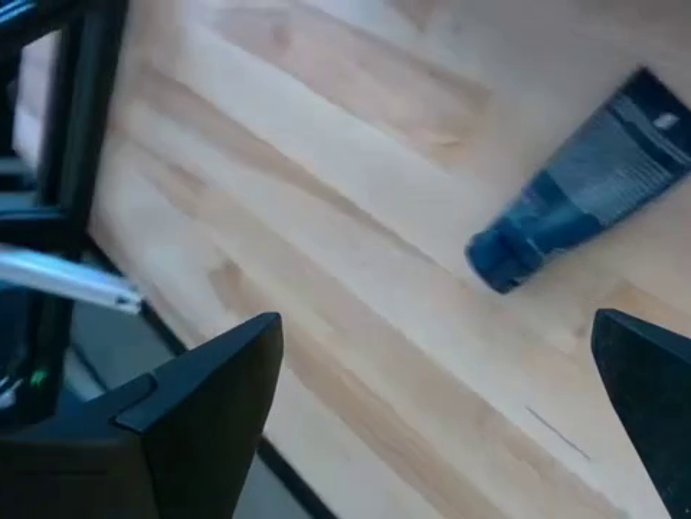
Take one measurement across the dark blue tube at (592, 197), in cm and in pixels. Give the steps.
Real size ≈ 10.3 cm
Edges: (499, 292), (685, 105)
Size in the image = √((685 - 499)² + (292 - 105)²) = 264 px
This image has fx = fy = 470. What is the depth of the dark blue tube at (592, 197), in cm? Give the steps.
Depth = focal length · real size / size in the image = 470 · 10.3 / 264 = 18.3 cm
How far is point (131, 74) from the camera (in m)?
0.388
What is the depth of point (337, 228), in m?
0.284
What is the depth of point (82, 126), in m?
0.411
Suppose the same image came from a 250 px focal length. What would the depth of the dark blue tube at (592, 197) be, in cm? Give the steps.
Depth = focal length · real size / size in the image = 250 · 10.3 / 264 = 9.8 cm
